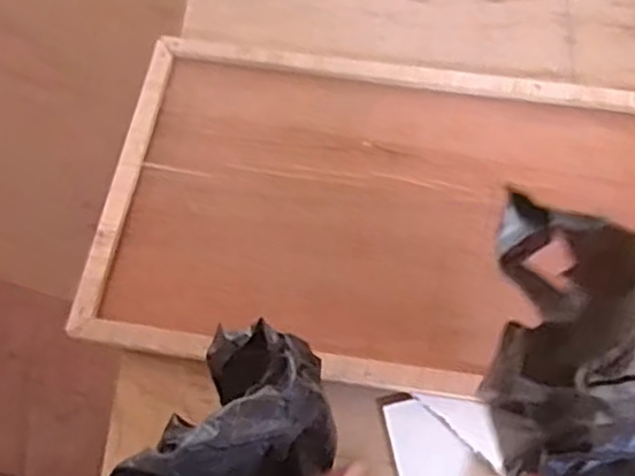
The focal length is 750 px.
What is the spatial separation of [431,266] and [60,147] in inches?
34.40

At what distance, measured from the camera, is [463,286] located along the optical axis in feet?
2.192

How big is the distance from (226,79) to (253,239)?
0.180 meters

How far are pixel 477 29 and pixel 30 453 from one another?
93.3 cm

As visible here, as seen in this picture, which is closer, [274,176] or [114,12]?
[274,176]

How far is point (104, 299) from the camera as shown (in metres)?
0.687

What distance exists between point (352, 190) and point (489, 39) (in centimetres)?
23.2

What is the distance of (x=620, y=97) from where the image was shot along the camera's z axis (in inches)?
28.60

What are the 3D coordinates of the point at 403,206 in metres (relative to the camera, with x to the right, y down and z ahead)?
(0.082, -0.030, 0.709)

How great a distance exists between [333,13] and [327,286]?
322 millimetres

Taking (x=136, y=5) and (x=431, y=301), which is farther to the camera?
(x=136, y=5)

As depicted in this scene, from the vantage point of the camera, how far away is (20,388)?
1.148 meters

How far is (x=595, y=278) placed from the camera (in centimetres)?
50.1

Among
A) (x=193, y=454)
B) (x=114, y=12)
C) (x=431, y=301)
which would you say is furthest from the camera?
(x=114, y=12)

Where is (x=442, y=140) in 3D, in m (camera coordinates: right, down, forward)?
(0.123, -0.096, 0.732)

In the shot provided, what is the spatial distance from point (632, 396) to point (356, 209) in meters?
0.392

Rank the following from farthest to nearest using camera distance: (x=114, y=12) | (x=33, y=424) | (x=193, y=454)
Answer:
1. (x=114, y=12)
2. (x=33, y=424)
3. (x=193, y=454)

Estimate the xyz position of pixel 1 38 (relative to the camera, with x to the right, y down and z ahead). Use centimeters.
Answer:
(-53.8, -34.1, 132.0)

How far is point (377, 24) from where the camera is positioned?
0.807 metres

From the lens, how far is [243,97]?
764mm

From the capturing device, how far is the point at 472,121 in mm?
740

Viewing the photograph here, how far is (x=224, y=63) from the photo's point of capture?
0.780 m

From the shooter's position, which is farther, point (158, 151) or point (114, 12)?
point (114, 12)
